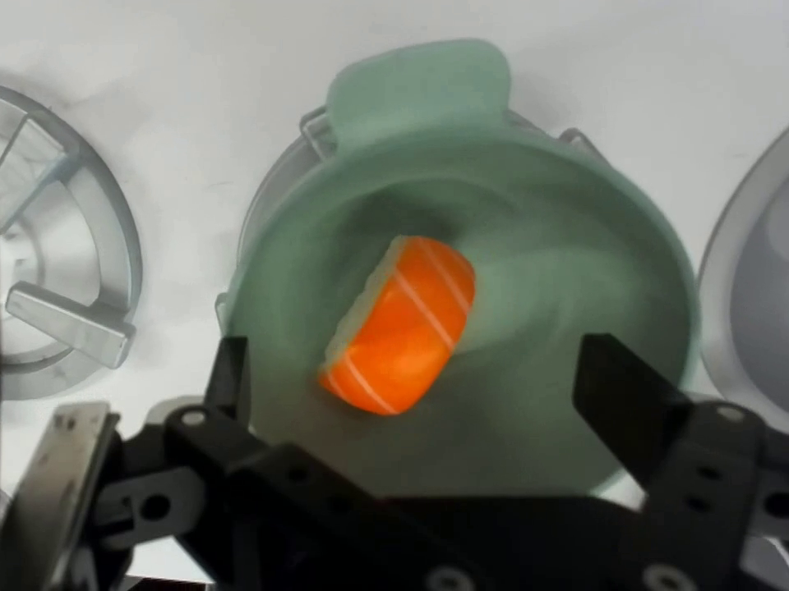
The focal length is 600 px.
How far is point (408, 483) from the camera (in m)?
0.172
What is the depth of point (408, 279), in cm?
16.6
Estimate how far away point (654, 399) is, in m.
0.127
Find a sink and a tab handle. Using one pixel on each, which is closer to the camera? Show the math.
Sink: at (786, 271), depth: about 21.9 cm
Tab handle: at (420, 94), depth: about 12.4 cm
Compare the depths: 12.4 < 21.9
Answer: tab handle
